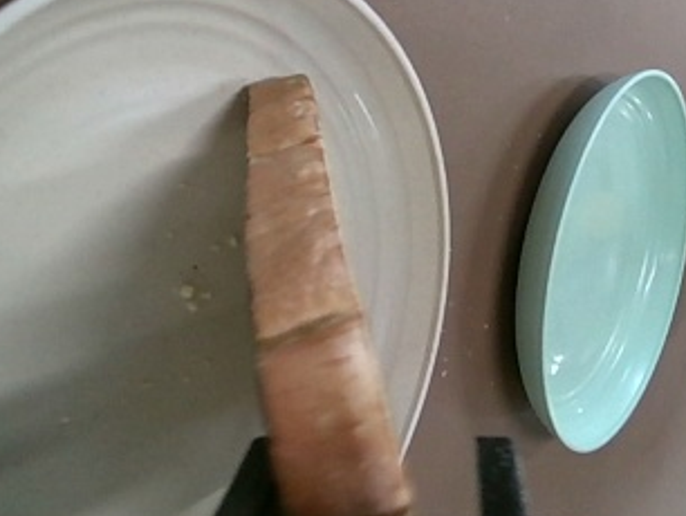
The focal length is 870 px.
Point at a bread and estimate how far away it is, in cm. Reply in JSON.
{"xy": [330, 395], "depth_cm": 14.9}
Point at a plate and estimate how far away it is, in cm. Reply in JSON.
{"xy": [5, 283], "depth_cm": 18.5}
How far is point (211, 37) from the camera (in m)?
0.218
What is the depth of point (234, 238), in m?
0.241
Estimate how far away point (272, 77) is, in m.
0.237
